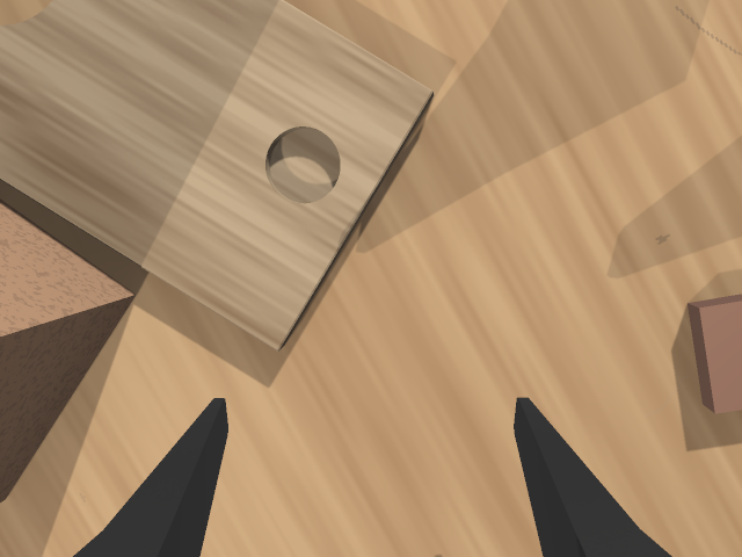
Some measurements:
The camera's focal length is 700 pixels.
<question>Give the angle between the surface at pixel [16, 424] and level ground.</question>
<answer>90°</answer>
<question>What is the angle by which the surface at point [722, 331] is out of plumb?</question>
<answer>90°</answer>
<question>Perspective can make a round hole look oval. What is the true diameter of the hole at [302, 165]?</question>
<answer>2.2 centimetres</answer>
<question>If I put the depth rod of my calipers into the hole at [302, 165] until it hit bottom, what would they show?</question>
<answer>0.6 centimetres</answer>
